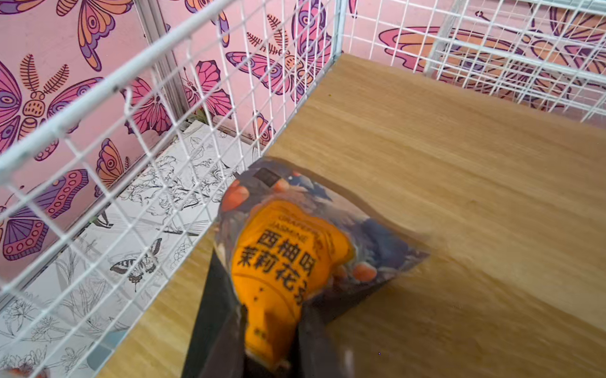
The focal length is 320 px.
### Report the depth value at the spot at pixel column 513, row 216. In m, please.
0.131 meters

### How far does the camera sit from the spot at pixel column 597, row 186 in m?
0.141 meters

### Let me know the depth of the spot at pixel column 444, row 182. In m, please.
0.138 meters

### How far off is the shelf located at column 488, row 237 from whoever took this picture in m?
0.125 meters

